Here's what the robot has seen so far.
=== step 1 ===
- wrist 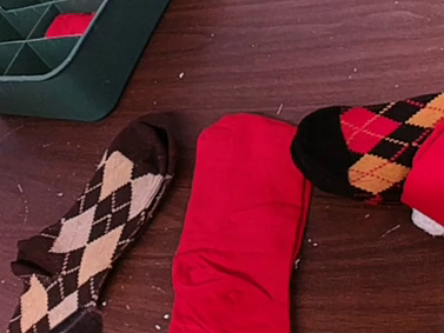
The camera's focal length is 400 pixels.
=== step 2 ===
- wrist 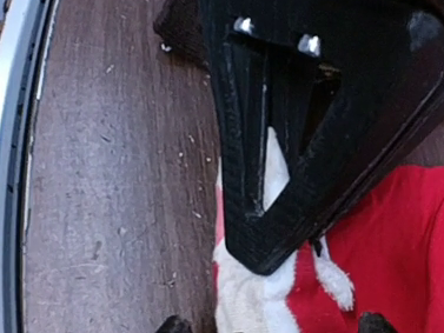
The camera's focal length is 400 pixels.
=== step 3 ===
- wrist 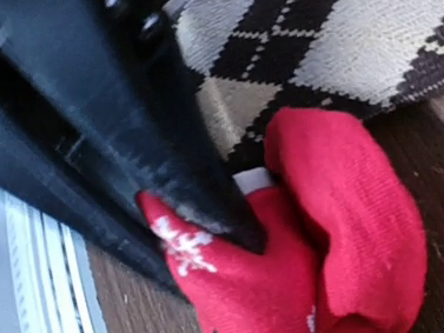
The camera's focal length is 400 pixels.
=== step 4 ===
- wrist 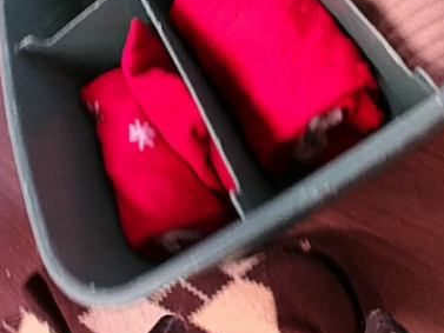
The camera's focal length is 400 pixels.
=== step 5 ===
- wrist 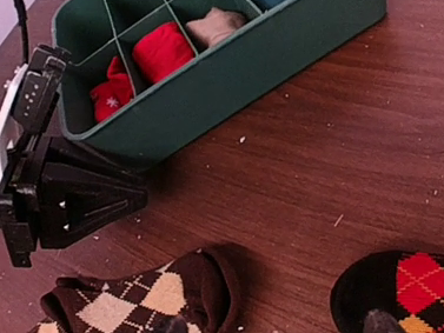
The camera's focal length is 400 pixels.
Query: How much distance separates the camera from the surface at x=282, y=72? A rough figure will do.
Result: 0.33m
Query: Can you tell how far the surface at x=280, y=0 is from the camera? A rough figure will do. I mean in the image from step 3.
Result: 0.12m
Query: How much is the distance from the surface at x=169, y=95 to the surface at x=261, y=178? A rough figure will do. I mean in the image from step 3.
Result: 0.03m
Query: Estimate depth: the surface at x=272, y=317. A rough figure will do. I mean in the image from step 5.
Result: 0.26m
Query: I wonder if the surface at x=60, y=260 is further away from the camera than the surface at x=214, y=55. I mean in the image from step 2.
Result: yes
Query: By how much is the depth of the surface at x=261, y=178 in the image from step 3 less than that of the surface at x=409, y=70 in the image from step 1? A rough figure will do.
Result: 0.19m
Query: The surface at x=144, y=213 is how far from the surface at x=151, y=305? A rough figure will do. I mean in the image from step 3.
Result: 0.09m
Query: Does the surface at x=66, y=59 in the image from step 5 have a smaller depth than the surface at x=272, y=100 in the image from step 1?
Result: yes
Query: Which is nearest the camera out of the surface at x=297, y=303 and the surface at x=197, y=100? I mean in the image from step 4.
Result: the surface at x=197, y=100
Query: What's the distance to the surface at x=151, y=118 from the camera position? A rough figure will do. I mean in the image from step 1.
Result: 0.34m
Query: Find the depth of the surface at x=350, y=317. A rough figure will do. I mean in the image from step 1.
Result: 0.23m
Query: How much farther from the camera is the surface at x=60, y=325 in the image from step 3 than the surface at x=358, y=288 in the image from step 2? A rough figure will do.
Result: 0.11m
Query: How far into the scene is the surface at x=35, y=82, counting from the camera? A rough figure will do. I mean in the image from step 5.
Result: 0.22m
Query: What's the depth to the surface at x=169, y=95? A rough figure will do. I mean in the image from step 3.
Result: 0.09m
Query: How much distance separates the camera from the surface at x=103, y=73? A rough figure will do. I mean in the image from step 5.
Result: 0.39m
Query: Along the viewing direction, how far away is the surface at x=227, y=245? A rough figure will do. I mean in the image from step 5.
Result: 0.30m
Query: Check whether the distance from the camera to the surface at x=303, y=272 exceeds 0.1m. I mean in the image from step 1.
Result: yes
